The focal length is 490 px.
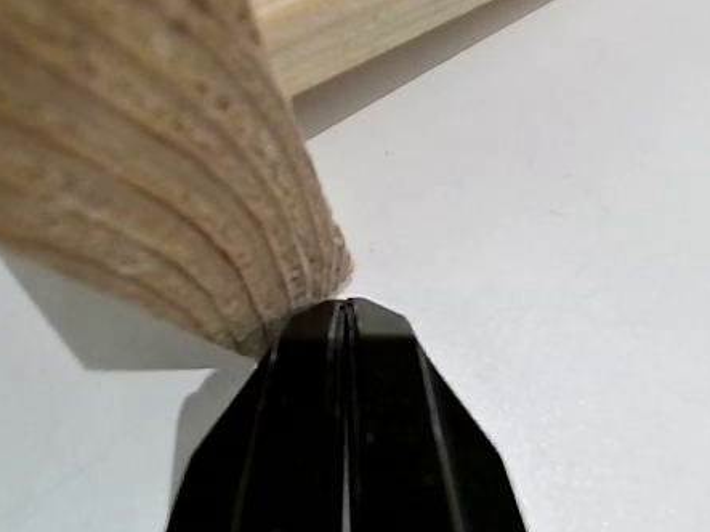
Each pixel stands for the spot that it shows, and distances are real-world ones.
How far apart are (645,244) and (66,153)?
0.110 meters

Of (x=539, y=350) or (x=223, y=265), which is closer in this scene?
(x=223, y=265)

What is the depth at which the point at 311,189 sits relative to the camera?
77 millimetres

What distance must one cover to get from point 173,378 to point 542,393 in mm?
74

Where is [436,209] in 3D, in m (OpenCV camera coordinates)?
(0.019, -0.013, 0.116)

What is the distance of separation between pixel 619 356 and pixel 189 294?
0.271 feet

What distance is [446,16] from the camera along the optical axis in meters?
0.118

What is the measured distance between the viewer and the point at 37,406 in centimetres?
9.8

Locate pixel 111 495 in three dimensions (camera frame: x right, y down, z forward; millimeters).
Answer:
(-46, 43, 89)

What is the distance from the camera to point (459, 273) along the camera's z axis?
10.8 centimetres

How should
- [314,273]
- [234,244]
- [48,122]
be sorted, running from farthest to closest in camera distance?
1. [314,273]
2. [234,244]
3. [48,122]

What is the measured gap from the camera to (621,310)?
102 mm

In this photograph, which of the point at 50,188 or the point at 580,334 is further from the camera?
the point at 580,334

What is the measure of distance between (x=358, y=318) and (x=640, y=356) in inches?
2.27

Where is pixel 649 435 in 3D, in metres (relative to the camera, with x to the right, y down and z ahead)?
(0.055, 0.031, 0.090)

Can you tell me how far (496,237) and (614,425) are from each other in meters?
0.045

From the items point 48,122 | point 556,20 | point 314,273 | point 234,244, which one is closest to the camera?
point 48,122

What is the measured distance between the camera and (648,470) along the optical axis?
8.8cm

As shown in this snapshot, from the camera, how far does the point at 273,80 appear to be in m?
0.061

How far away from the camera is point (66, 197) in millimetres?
54

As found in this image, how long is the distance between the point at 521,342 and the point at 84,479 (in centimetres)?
9.0

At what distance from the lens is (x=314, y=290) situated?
3.72 inches
